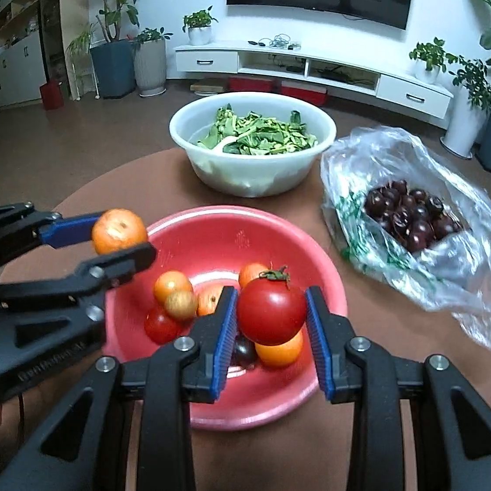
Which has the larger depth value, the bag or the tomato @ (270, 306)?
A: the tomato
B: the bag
B: the bag
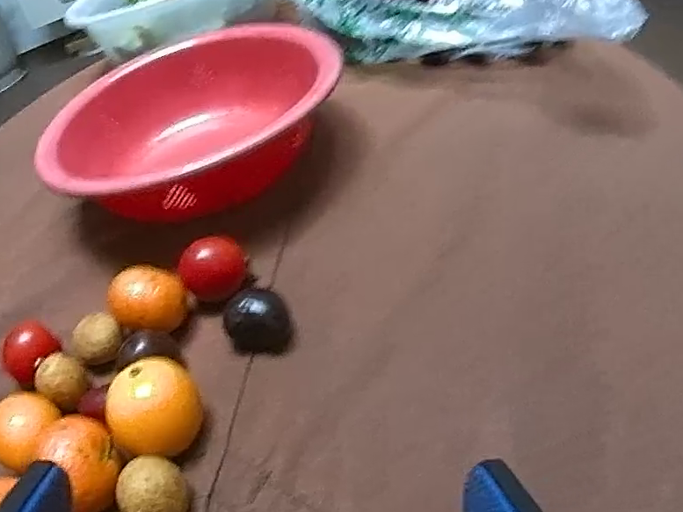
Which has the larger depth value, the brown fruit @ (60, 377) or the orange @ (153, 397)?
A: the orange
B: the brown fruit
B: the brown fruit
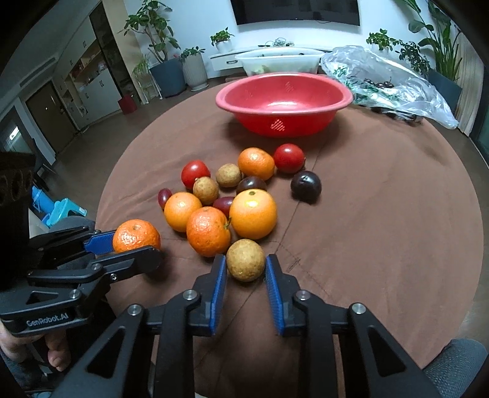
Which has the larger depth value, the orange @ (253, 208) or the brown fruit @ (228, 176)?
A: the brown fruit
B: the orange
A: the brown fruit
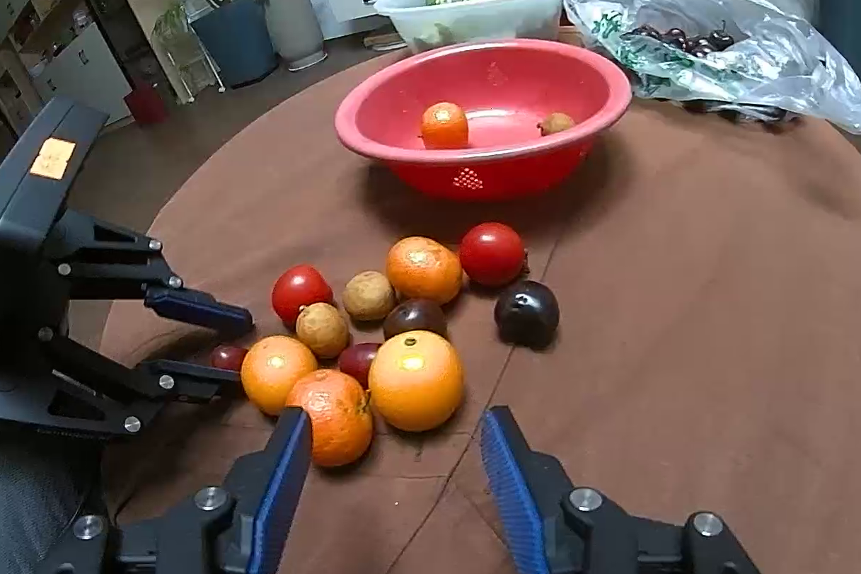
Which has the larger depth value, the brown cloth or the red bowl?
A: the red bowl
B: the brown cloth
A: the red bowl
